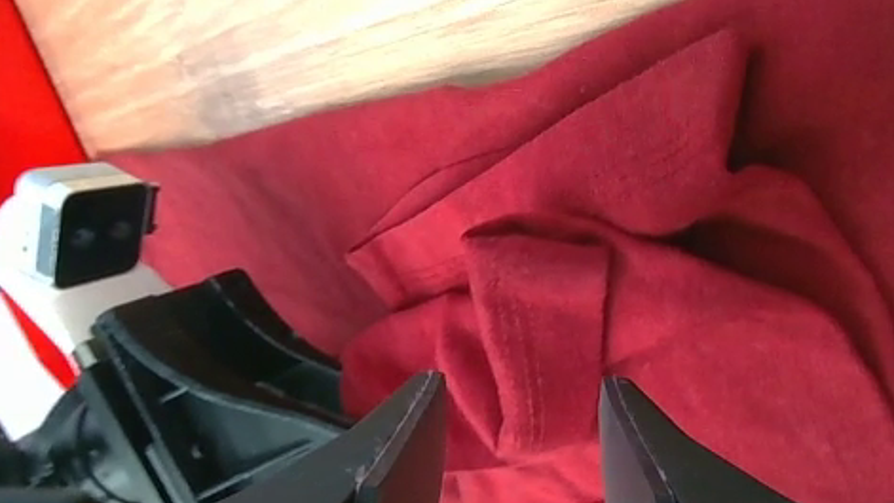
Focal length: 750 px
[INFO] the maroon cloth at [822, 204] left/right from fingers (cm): right: 6.0
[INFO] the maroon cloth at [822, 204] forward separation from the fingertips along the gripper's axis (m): 0.027
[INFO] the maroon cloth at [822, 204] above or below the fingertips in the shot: above
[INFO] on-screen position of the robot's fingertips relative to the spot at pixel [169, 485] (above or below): above
